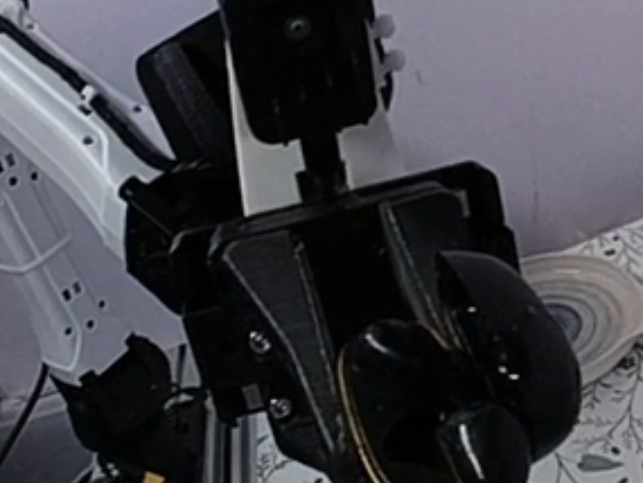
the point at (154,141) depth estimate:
38.6 cm
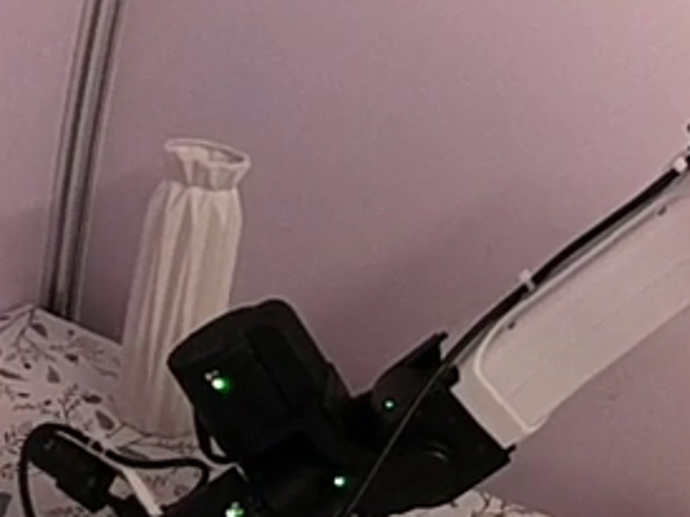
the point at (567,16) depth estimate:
67.8 cm
